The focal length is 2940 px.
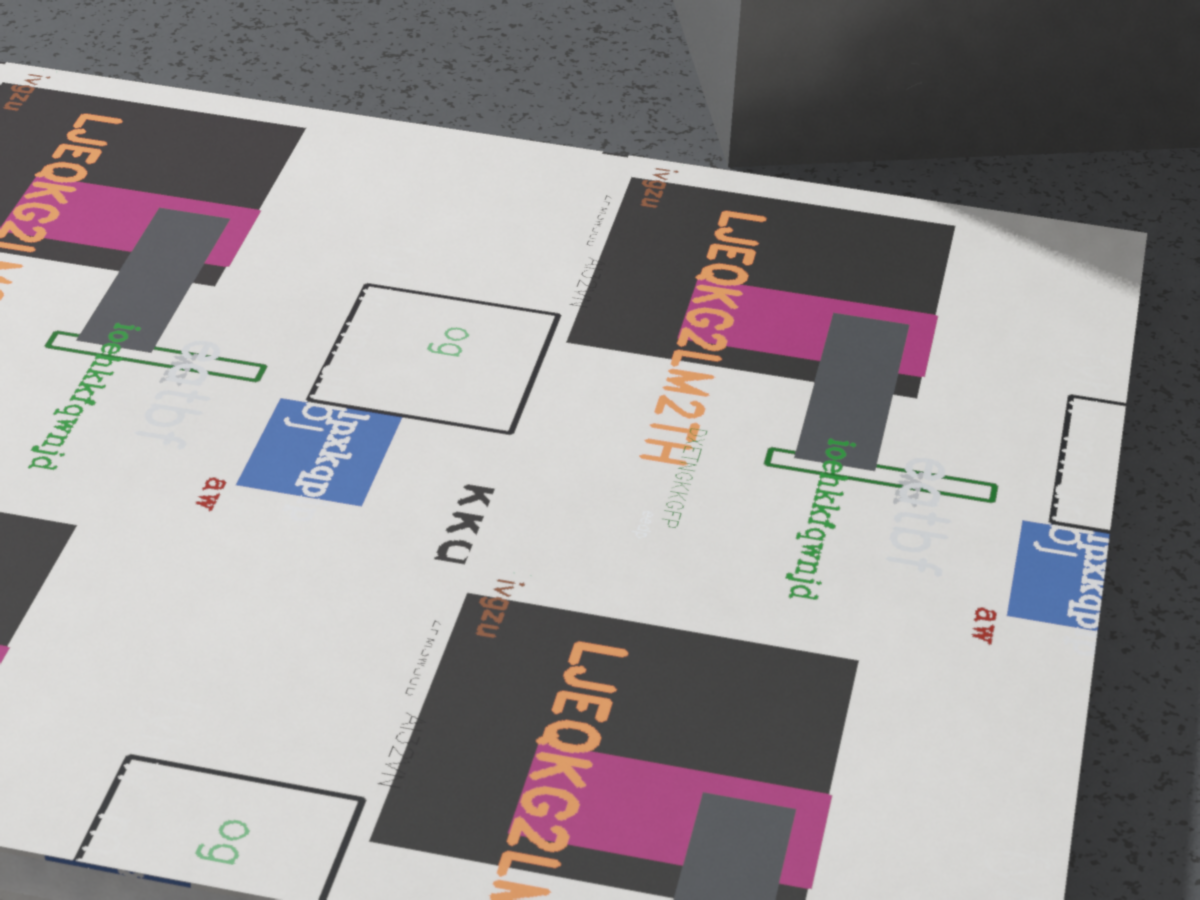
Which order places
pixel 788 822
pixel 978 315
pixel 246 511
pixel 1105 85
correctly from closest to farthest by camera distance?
pixel 788 822, pixel 246 511, pixel 978 315, pixel 1105 85

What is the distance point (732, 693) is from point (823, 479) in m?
0.047

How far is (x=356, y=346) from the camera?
16.74 inches

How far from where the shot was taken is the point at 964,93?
1.591 ft

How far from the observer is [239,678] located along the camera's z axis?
368 mm

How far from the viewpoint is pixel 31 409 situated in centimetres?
41.0

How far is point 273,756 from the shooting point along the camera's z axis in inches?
14.05

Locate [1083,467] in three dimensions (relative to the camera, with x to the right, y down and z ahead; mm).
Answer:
(67, 2, 409)

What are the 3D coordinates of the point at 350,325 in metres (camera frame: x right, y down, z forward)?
(-0.036, -0.018, 0.429)

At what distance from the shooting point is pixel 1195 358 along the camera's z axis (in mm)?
449

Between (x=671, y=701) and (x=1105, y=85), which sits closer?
(x=671, y=701)

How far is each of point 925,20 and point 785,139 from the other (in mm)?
30

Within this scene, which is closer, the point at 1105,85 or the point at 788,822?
the point at 788,822

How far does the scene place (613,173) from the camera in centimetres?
46.5

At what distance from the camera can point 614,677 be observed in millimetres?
371

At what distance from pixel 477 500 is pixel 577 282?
5.5 centimetres

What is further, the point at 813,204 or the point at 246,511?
the point at 813,204

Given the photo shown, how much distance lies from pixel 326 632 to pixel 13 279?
93mm

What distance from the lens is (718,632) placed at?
378mm

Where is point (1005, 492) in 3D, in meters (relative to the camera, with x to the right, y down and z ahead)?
(0.056, 0.006, 0.404)

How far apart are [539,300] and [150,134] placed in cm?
7.6

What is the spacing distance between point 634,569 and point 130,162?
12.4 cm

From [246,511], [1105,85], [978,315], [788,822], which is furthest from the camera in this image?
[1105,85]
